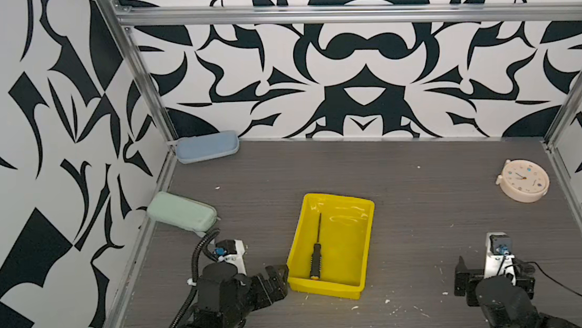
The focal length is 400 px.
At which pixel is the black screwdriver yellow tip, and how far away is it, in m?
(316, 261), 0.945 m
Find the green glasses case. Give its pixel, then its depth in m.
(186, 212), 1.039 m
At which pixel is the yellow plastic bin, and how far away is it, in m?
(346, 229), 1.039 m
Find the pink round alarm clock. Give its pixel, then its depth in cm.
(523, 181), 110.1 cm
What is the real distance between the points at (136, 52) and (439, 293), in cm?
96.5
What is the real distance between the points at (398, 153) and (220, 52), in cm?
58.6
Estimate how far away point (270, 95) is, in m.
1.165
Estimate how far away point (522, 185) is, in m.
1.097
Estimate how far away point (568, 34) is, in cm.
102.7
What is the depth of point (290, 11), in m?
0.973
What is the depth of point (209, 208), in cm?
104.4
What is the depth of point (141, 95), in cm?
110.9
